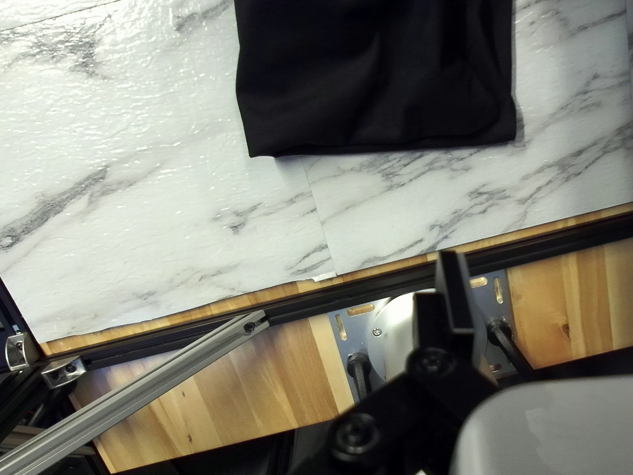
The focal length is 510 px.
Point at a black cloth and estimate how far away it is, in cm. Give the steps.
Position in the image: (375, 71)
Opposite edges: (236, 76), (511, 71)
Size in pixels = √((511 − 236)² + (76 − 71)²) = 275 px
True size ≈ 23.6 cm
Depth = focal length × true size ÷ size in pixels = 510 × 23.6 ÷ 275 = 43.8 cm
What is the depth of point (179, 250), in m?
0.49
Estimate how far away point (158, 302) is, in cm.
50.5
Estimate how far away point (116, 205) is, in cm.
46.9
